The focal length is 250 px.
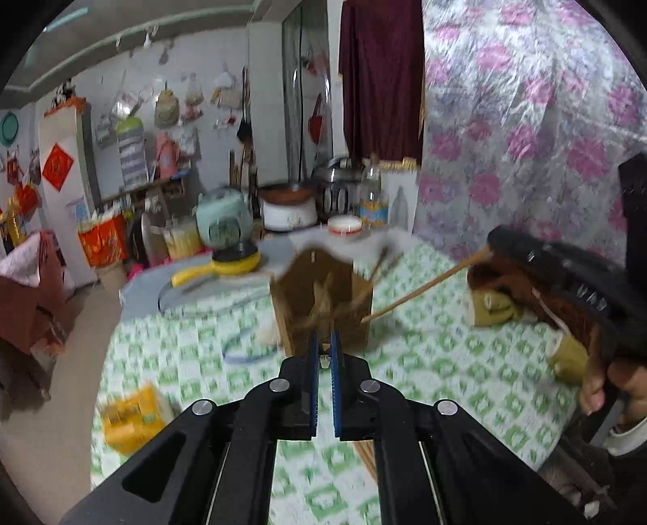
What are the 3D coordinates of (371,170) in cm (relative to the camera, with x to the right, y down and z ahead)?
(17.0, -38.2, 84.1)

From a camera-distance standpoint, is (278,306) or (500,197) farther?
(500,197)

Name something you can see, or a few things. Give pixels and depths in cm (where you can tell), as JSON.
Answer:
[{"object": "brown plush toy", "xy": [518, 290], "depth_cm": 37.1}, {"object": "wooden utensil holder", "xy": [324, 290], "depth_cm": 37.4}, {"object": "yellow packet", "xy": [130, 416]}]

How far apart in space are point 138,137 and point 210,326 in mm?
1886

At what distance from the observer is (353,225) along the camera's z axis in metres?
0.838

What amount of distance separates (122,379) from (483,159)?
1050mm

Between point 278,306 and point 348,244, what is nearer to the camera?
point 278,306

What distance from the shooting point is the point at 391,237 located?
873mm

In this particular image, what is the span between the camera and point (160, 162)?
1510 millimetres

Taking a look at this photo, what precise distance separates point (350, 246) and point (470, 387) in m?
0.577

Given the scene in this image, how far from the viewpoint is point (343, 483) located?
9.17 inches

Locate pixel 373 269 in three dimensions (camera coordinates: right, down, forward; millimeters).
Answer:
(133, -14, 670)

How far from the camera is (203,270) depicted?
25.49 inches

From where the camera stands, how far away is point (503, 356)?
0.375 meters

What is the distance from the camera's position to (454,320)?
47.9 centimetres

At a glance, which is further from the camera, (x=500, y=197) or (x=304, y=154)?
(x=304, y=154)

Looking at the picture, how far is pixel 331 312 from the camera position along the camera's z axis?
35.9 cm

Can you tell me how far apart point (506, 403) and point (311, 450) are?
1.049 ft
